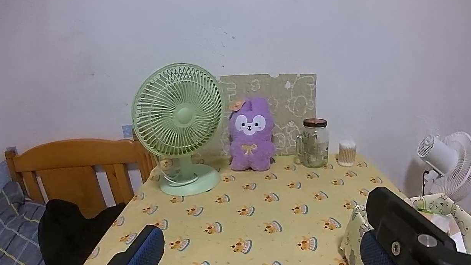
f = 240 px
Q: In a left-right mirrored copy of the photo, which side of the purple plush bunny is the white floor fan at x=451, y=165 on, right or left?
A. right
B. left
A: B.
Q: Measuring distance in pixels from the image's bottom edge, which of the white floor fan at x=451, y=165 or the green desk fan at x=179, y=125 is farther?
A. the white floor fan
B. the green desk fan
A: B.
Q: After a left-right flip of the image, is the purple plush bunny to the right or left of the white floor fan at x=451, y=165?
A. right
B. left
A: A.
